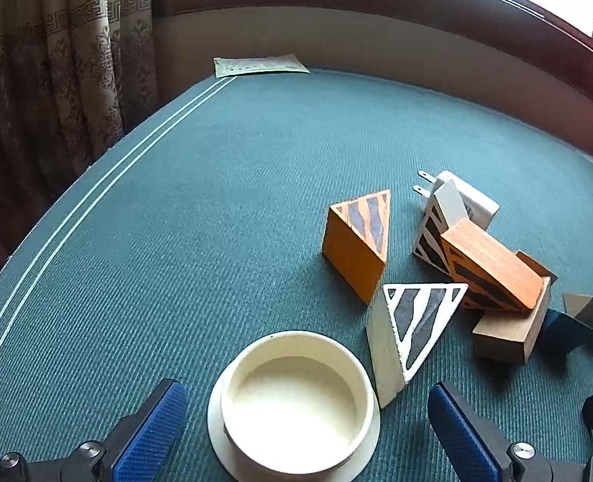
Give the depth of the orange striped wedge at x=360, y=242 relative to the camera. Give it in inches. 5.4 inches
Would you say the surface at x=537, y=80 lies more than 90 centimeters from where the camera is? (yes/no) no
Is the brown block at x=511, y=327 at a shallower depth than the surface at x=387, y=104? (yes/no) yes
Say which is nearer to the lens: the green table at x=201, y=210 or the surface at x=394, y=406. the surface at x=394, y=406
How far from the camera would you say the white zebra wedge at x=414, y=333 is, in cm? 10.3 centimeters
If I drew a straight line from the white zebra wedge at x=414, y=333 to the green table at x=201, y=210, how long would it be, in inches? 5.7 inches
